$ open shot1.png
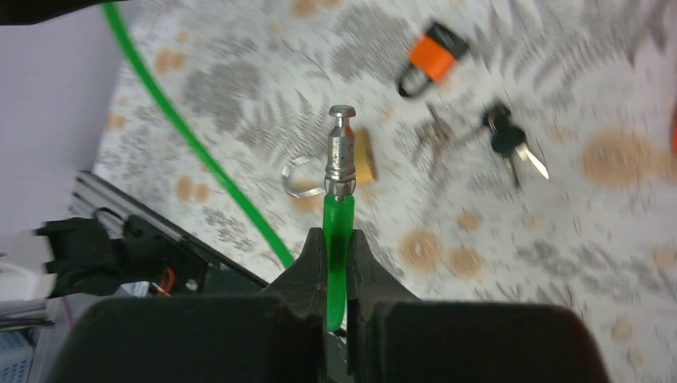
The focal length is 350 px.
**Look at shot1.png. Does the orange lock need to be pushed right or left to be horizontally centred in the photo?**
Left.

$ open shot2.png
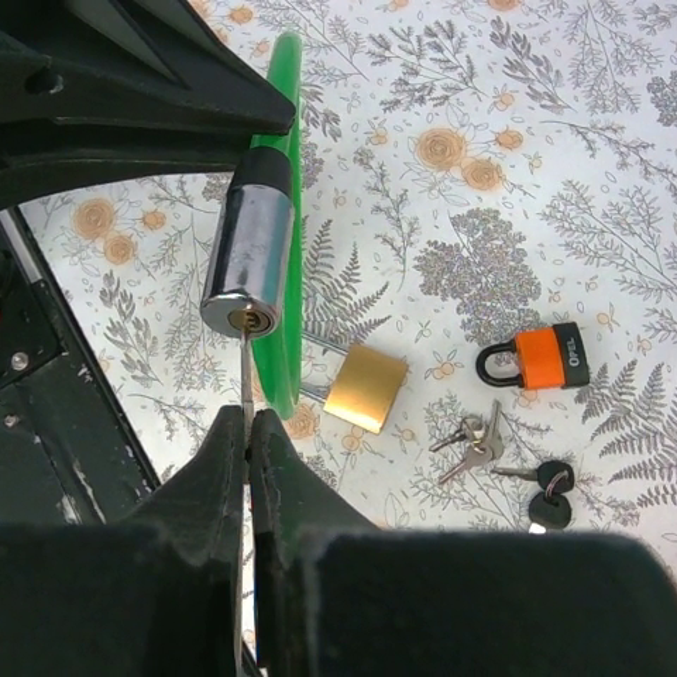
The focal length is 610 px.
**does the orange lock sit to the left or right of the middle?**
Right.

